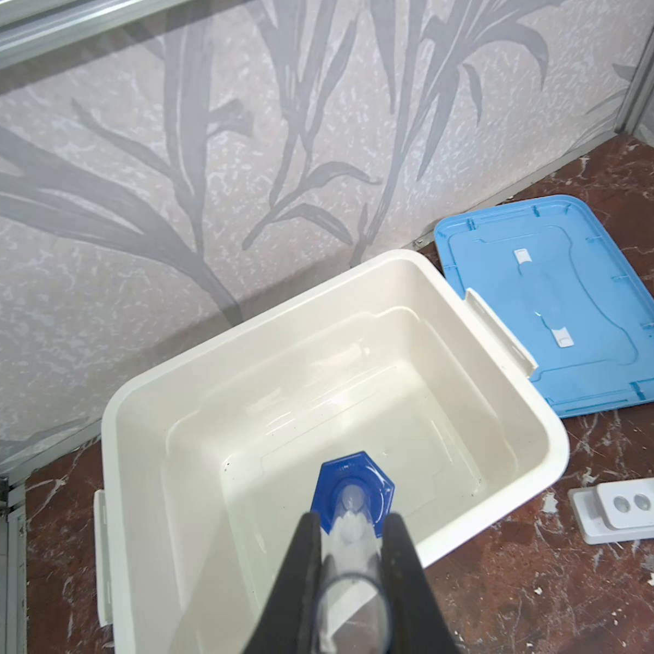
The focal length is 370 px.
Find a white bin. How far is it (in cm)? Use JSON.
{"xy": [378, 366], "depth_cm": 48.2}
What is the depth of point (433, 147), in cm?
53.8
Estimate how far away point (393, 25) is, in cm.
40.2
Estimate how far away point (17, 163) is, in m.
0.313
